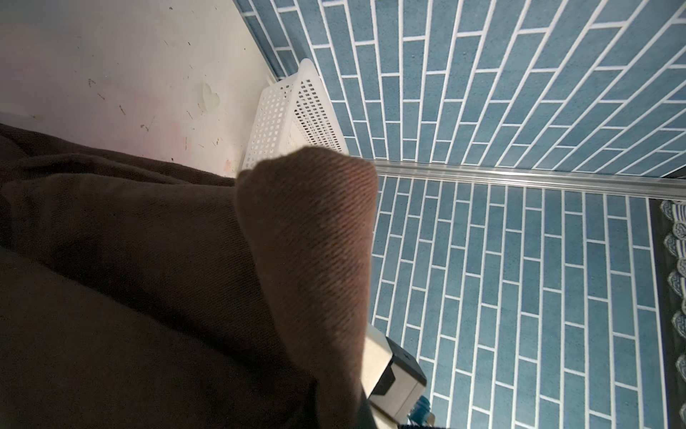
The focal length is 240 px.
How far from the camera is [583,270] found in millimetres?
567

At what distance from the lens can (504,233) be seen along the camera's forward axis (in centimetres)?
63.0

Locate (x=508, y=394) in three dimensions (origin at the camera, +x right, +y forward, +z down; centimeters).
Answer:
(39.6, 54.3, 34.3)

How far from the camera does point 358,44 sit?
0.427 meters

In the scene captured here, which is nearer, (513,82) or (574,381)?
(513,82)

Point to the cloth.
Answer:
[308,238]

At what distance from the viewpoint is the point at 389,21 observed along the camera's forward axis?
1.247 ft

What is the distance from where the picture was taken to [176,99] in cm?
31.9

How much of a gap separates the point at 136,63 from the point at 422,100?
47.8 cm

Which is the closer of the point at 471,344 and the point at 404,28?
the point at 404,28

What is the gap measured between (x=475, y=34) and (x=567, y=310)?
0.587 m

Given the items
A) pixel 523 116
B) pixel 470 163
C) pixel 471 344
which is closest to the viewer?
pixel 523 116

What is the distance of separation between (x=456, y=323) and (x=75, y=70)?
0.759 metres

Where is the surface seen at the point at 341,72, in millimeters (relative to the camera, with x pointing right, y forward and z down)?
(14, 488, -304)

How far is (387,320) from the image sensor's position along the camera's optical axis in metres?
0.647

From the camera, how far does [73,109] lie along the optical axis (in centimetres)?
22.9

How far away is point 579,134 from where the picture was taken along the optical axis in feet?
1.606

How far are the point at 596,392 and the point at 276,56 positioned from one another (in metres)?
0.934
